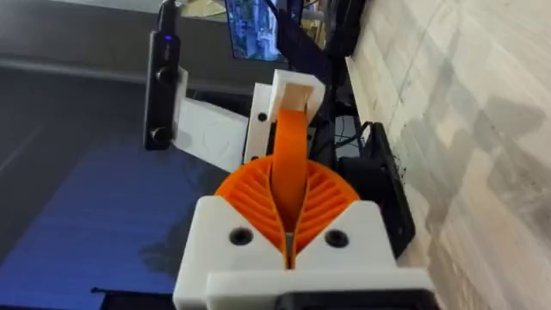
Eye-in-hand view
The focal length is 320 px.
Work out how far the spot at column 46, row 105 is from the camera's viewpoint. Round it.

2.68 meters

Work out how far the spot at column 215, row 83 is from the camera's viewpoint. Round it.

2.99 meters

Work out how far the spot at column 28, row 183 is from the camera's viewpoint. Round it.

2.24 meters

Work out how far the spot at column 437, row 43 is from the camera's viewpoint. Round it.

0.36 meters

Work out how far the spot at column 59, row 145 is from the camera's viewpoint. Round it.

2.46 meters

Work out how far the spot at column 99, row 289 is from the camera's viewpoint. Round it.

1.82 meters

